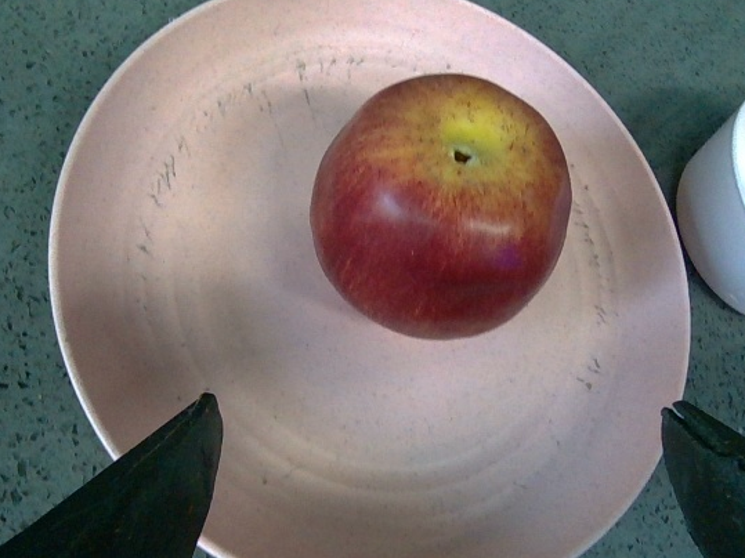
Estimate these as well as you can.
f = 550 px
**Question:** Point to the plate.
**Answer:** [196, 241]

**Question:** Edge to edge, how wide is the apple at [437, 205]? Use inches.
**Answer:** 2.9 inches.

